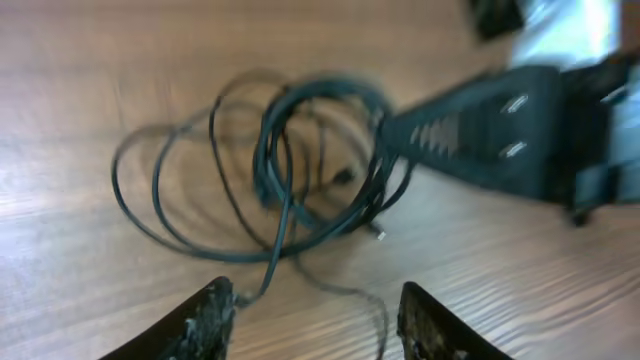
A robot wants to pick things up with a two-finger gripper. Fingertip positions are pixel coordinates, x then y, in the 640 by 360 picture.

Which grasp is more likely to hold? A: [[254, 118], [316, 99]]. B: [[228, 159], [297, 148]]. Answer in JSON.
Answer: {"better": "B", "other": "finger_hits_object"}

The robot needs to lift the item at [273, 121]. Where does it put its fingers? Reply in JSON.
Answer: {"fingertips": [[255, 178], [378, 145]]}

